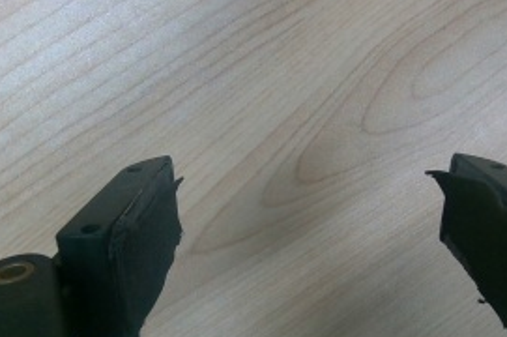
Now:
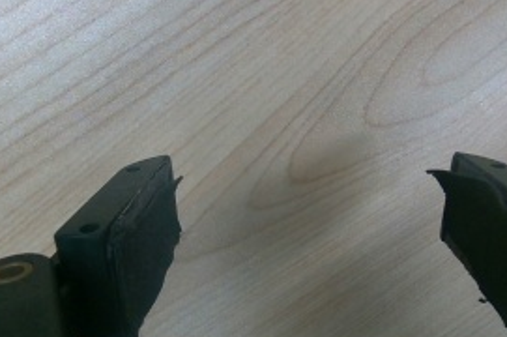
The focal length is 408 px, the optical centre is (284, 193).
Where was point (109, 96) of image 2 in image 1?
[142, 108]
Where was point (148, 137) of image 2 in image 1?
[175, 143]
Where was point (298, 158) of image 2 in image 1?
[304, 161]
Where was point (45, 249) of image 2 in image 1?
hidden
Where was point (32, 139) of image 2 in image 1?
[75, 145]
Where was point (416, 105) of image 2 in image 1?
[406, 115]
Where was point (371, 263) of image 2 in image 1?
[370, 256]
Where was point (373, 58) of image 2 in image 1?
[368, 75]
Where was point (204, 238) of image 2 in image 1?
[222, 233]
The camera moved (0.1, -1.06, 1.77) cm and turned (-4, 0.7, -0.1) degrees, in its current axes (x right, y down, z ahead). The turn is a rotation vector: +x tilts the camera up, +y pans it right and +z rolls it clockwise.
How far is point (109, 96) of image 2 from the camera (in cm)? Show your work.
Match in image 1: (142, 108)
Lens distortion: small
With the camera's turn undone = (142, 108) rotated by (4, -0.7, 0.1) degrees = (134, 77)
Parallax in x = 134 - 109 = 25 px
Pixels from centre = 134 - 284 = -150 px
Depth = (focal length * move right - pixels from centre * move ahead) / parallax = (408 * 0.1 - (-150) * 1.77) / 25 = (40.8 - (-265.5)) / 25 = 306.3 / 25 = 12.3 cm
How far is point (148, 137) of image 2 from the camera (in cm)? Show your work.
Match in image 1: (175, 143)
Lens distortion: small
With the camera's turn undone = (175, 143) rotated by (4, -0.7, 0.1) degrees = (169, 113)
Parallax in y = 113 - 137 = -24 px
Pixels from centre = 113 - 193 = -80 px
Depth = (focal length * move down - pixels from centre * move ahead) / parallax = (408 * (-1.06) - (-80) * 1.77) / (-24) = (-432.48 - (-141.6)) / (-24) = -290.88 / (-24) = 12.1 cm
